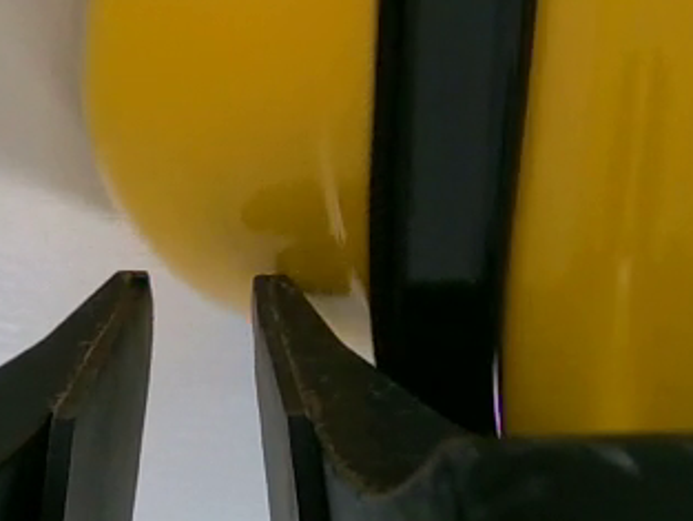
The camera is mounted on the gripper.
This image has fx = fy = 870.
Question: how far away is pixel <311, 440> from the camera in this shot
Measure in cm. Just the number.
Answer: 8.0

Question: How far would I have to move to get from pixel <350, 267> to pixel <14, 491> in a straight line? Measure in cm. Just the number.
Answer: 9.8

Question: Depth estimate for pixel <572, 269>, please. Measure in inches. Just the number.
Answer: 5.5

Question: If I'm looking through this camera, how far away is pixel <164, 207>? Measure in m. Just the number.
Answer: 0.172

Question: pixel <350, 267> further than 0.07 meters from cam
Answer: Yes.

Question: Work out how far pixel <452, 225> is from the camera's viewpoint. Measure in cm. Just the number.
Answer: 14.5

